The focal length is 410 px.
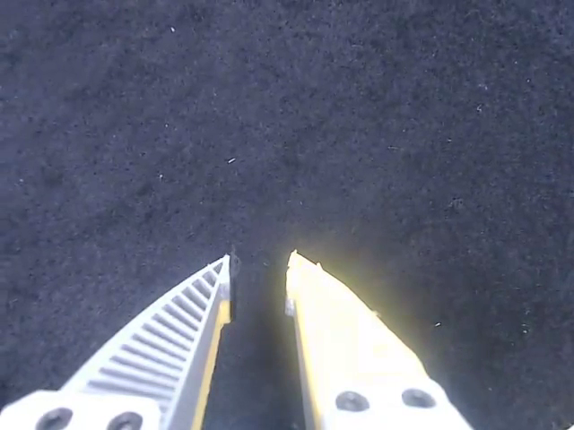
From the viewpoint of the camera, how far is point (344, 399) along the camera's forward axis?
0.251 feet

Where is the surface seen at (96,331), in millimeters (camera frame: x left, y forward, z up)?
(63, 142, -42)

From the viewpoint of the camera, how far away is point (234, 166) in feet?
0.497

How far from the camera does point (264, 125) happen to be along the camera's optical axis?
154 millimetres

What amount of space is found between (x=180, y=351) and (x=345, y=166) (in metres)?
0.095

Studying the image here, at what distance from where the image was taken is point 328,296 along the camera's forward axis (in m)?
0.110

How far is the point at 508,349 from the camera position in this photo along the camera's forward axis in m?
0.155

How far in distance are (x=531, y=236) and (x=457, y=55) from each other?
3.04 inches

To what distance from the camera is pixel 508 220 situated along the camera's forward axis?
160 millimetres

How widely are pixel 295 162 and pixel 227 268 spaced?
0.054 metres

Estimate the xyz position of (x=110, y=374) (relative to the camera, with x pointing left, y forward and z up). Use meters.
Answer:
(0.032, 0.079, -0.032)

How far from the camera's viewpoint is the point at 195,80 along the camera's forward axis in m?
0.153

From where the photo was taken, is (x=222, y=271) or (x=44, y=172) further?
(x=44, y=172)

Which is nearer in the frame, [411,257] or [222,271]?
[222,271]

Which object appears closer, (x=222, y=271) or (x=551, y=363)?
(x=222, y=271)

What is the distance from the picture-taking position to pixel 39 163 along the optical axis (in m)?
0.145

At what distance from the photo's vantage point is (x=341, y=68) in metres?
0.158

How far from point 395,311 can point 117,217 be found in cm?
10.7

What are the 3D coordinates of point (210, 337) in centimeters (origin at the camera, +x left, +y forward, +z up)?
(1.6, 10.0, -3.1)

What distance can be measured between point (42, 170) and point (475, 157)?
162mm

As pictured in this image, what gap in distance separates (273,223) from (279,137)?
0.033 meters
